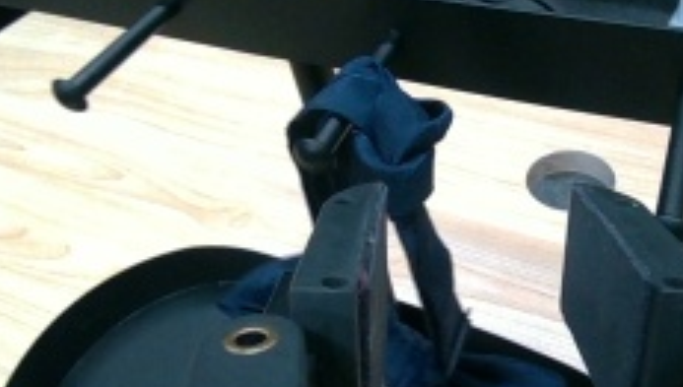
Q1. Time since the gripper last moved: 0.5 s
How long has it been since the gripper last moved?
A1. 0.5 s

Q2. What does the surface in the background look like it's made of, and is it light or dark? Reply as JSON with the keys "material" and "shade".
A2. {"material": "wood", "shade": "light"}

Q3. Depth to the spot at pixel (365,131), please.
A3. In camera coordinates, the spot at pixel (365,131) has a depth of 11.7 cm.

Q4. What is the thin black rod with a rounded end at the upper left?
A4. A peg

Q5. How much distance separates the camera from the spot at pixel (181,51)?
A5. The distance between the lens and the spot at pixel (181,51) is 54.4 cm.

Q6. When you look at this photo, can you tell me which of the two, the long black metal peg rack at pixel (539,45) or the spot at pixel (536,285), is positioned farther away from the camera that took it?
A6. Given the long black metal peg rack at pixel (539,45) and the spot at pixel (536,285), the farther one from the lens is the spot at pixel (536,285).

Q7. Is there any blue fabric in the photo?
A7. Yes, there is blue fabric in the photo.

